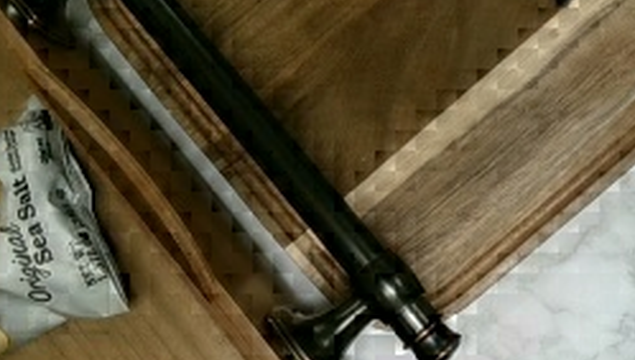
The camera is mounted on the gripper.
Prompt: Estimate how far the long dark metal handle at pixel [228, 113] lies from the spot at [470, 134] in the physical scene. (Unit: cm) Answer in JSON.
Response: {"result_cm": 13.7}

Prompt: Quick one: depth of the long dark metal handle at pixel [228, 113] (cm)? Answer in JSON.
Response: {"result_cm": 38.4}

Prompt: Distance from the spot at [205, 65] to the spot at [269, 77] (cm)? Answer in JSON.
Response: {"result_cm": 7.2}

Prompt: The spot at [205, 65] or the spot at [276, 113]: which one is farther away from the camera? Answer in JSON.
Response: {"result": "spot at [276, 113]"}

Prompt: If I'm looking through this camera, how far away is the spot at [269, 77] (cm)? Answer in JSON.
Response: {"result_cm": 45.5}

